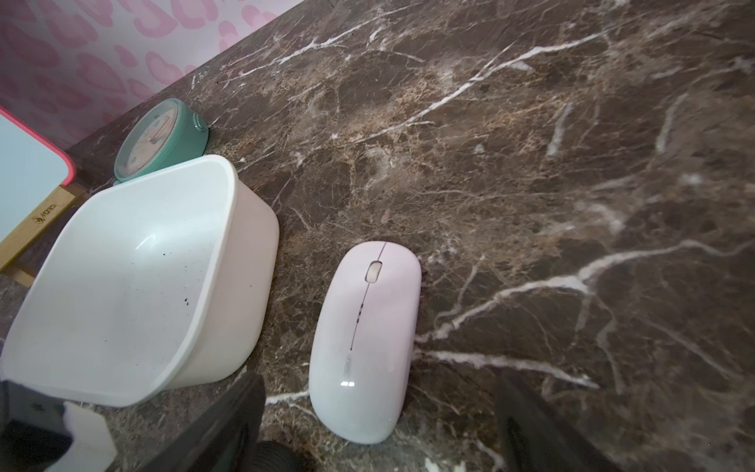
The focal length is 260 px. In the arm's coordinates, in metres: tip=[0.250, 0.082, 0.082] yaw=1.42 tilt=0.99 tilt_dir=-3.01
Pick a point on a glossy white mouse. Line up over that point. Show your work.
Glossy white mouse: at (360, 361)
Going straight down, the gripper lands at: (424, 386)
Offset right in the image ≈ -0.026 m
Offset up in the image ≈ 0.010 m
Image right, in the arm's axes = (cos(yaw), sin(yaw)) = (cos(1.42), sin(1.42)) = (0.150, 0.989)
Image up, in the arm's axes = (-sin(yaw), cos(yaw)) = (-0.989, 0.150)
Move = offset right × image right + offset up × image up = -0.026 × (0.150, 0.989) + 0.010 × (-0.989, 0.150) = (-0.014, -0.024) m
New position = tip + move = (0.250, 0.082) + (-0.014, -0.024) = (0.236, 0.058) m
Distance to move = √((-0.014)² + (-0.024)²) = 0.028 m
Lined up before the move (within 0.02 m)? 0.028 ≥ 0.02, so no
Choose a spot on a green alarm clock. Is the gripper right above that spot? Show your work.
Green alarm clock: at (166, 140)
Going straight down, the gripper lands at: (424, 386)
Offset right in the image ≈ -0.288 m
Offset up in the image ≈ 0.244 m
Image right, in the arm's axes = (cos(yaw), sin(yaw)) = (cos(1.42), sin(1.42)) = (0.150, 0.989)
Image up, in the arm's axes = (-sin(yaw), cos(yaw)) = (-0.989, 0.150)
Move = offset right × image right + offset up × image up = -0.288 × (0.150, 0.989) + 0.244 × (-0.989, 0.150) = (-0.285, -0.248) m
New position = tip + move = (0.250, 0.082) + (-0.285, -0.248) = (-0.035, -0.166) m
Distance to move = √((-0.285)² + (-0.248)²) = 0.378 m
Lined up (within 0.02 m)? 0.378 ≥ 0.02, so no
